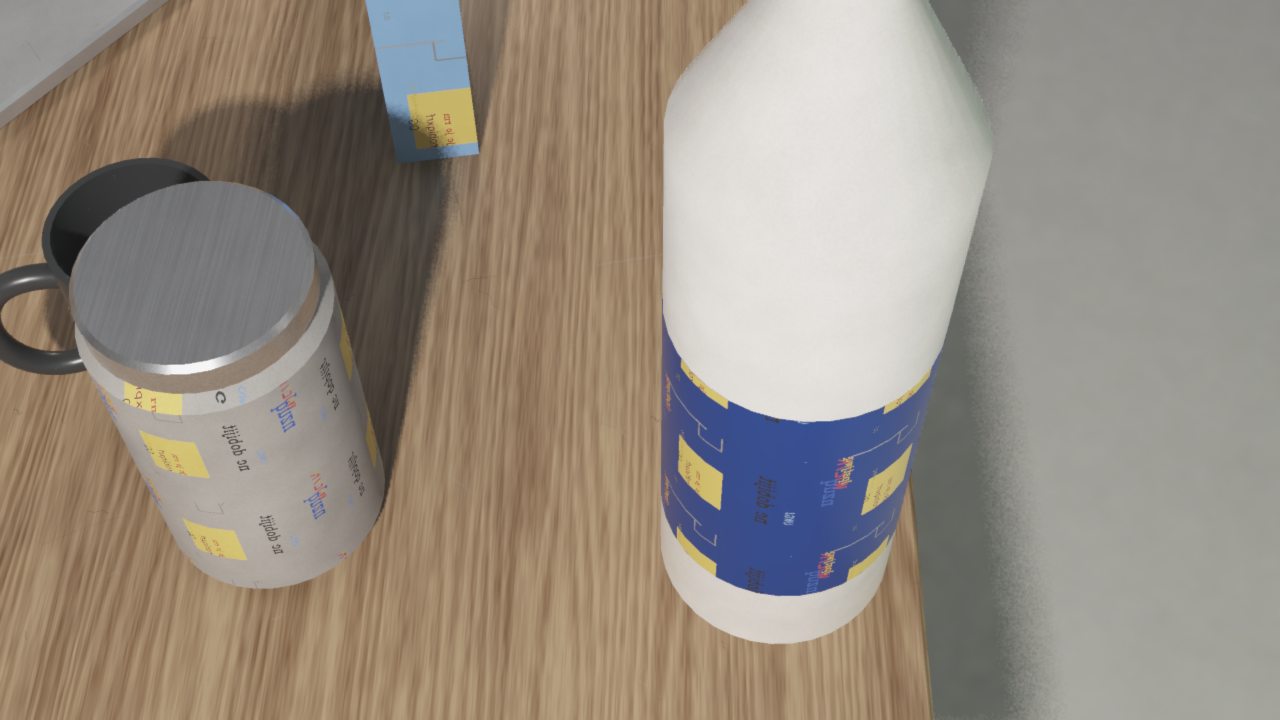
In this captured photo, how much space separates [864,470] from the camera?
50.4 centimetres

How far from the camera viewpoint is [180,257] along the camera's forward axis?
51.7cm

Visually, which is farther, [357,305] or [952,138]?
[357,305]

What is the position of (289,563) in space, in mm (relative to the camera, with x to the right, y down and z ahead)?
(-129, 75, 595)

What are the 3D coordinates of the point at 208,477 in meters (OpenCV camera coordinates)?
(-0.144, 0.039, 0.539)

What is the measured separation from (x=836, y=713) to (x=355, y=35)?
40.4cm

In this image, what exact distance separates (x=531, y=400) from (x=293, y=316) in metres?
0.171

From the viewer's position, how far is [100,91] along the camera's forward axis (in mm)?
761

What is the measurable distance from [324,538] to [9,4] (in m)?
0.354

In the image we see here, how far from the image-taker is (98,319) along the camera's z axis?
1.652 feet

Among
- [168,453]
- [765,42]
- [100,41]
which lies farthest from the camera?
[100,41]

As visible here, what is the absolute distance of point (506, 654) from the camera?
0.599 metres

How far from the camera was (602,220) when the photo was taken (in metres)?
0.715

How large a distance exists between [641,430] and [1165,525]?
97.5cm

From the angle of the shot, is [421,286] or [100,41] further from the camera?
[100,41]

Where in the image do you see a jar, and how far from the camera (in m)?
[231, 380], 0.503 m

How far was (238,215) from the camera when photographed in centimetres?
52.7

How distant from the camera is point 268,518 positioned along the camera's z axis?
0.566 meters
